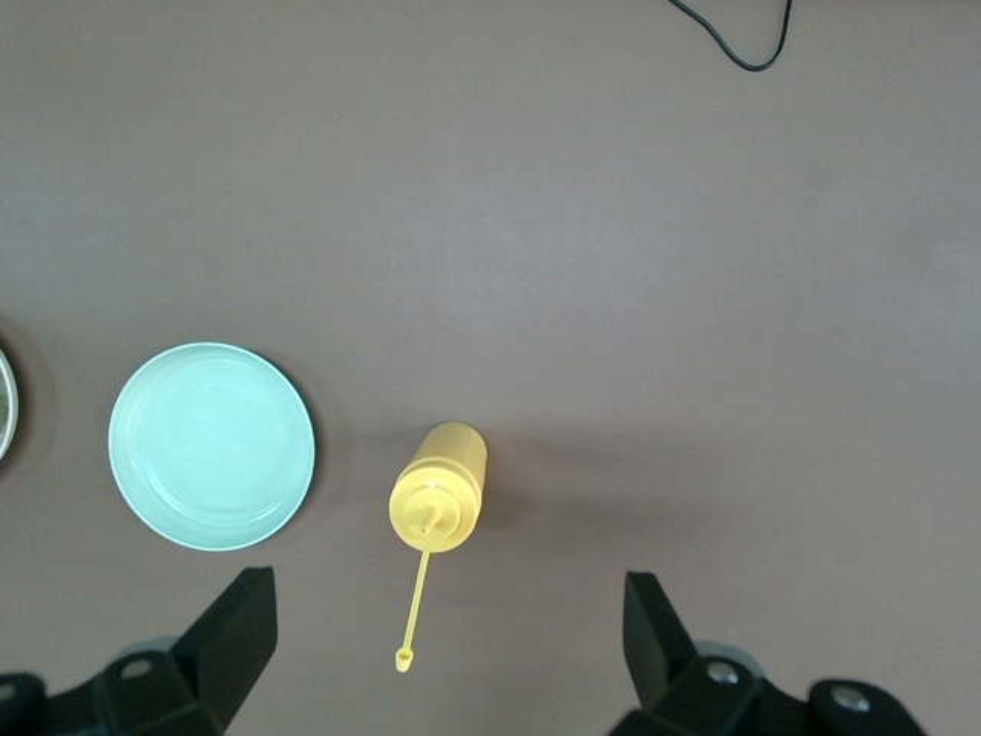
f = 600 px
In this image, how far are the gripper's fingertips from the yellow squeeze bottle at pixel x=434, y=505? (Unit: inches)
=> 9.2 inches.
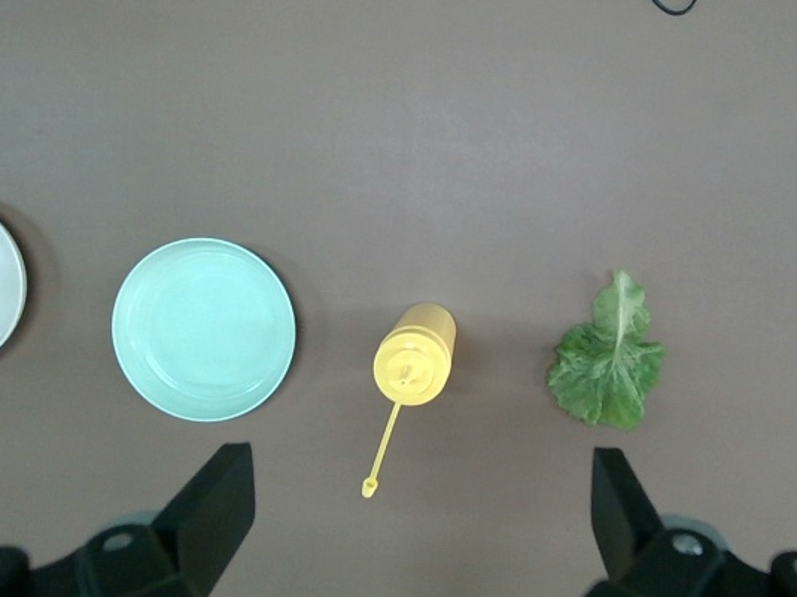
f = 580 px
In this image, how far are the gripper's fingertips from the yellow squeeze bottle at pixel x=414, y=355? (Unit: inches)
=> 11.8 inches.
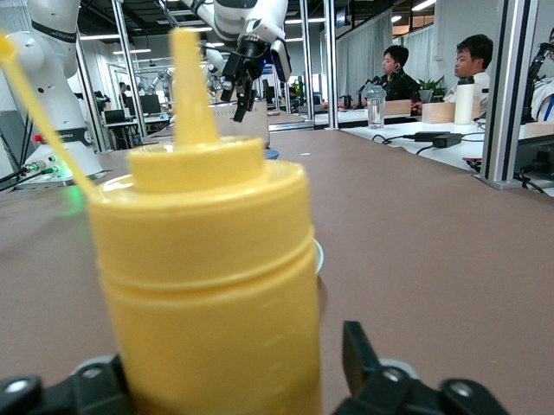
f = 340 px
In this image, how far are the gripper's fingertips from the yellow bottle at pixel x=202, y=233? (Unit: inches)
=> 4.0 inches.
